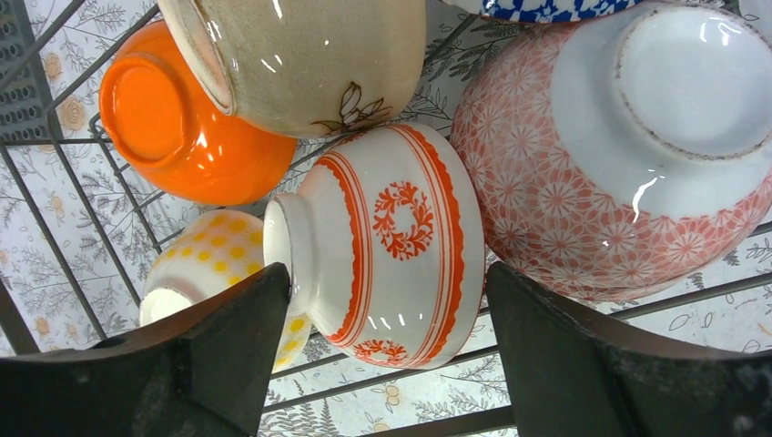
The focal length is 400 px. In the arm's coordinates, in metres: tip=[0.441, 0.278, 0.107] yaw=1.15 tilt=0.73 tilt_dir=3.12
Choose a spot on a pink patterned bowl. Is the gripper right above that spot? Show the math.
Pink patterned bowl: pixel (612, 125)
Where the gripper would land: (387, 271)
Error right in the picture: about 0.069 m
Error up in the picture: about 0.053 m
Picture right, in the arm's axes = (cos(yaw), sin(yaw)) = (cos(1.15), sin(1.15)) = (0.408, 0.913)
Picture up, in the arm's axes = (-sin(yaw), cos(yaw)) = (-0.913, 0.408)
Move = error right * picture right + error up * picture up = 0.069 * (0.408, 0.913) + 0.053 * (-0.913, 0.408) = (-0.020, 0.085) m
Goal = tip + move = (0.441, 0.278) + (-0.020, 0.085) = (0.421, 0.363) m
Distance to move = sqrt((-0.020)^2 + 0.085^2) = 0.087 m
Lined up (within 0.02 m)? 0.087 >= 0.02, so no
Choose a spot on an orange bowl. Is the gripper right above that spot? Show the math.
Orange bowl: pixel (216, 161)
Where the gripper would land: (387, 271)
Error right in the picture: about -0.109 m
Error up in the picture: about 0.038 m
Picture right, in the arm's axes = (cos(yaw), sin(yaw)) = (cos(1.15), sin(1.15)) = (0.408, 0.913)
Picture up, in the arm's axes = (-sin(yaw), cos(yaw)) = (-0.913, 0.408)
Move = error right * picture right + error up * picture up = -0.109 * (0.408, 0.913) + 0.038 * (-0.913, 0.408) = (-0.079, -0.084) m
Goal = tip + move = (0.441, 0.278) + (-0.079, -0.084) = (0.362, 0.194) m
Distance to move = sqrt((-0.079)^2 + (-0.084)^2) = 0.115 m
Lined up (within 0.02 m)? 0.115 >= 0.02, so no
